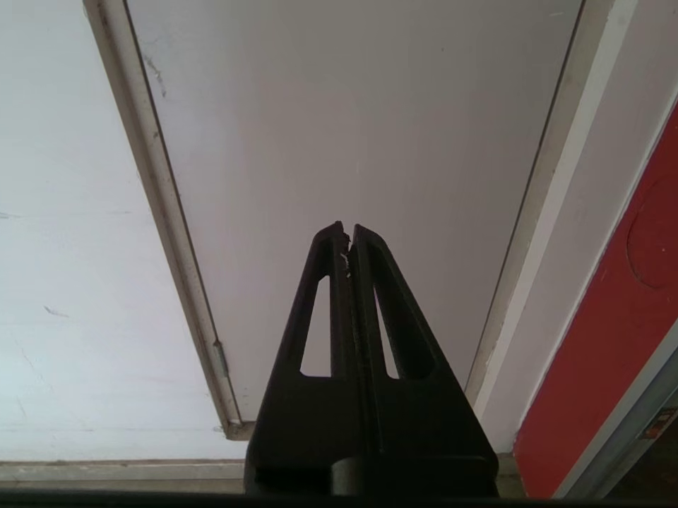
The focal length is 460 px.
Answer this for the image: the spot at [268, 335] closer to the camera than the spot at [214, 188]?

no

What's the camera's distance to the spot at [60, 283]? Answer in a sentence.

The spot at [60, 283] appears at a camera distance of 69.4 centimetres.

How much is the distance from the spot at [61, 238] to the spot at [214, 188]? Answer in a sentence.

The distance separating the spot at [61, 238] and the spot at [214, 188] is roughly 24.1 centimetres.

